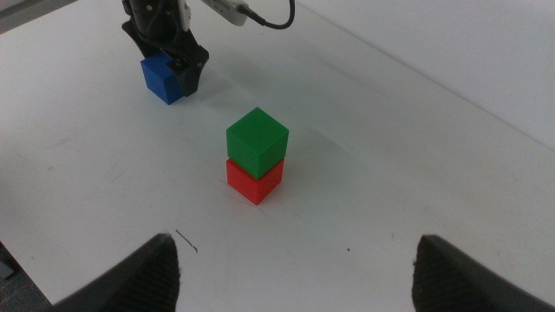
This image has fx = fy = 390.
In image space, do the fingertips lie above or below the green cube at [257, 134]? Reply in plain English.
The fingertips appear below the green cube at [257, 134] in the picture.

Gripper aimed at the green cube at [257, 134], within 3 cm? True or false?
False.

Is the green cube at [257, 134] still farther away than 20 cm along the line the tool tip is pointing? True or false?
True.

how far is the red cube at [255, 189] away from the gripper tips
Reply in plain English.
It measures 35.1 cm.

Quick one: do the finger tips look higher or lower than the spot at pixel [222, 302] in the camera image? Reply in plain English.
In the camera image, the finger tips appear higher than the spot at pixel [222, 302].

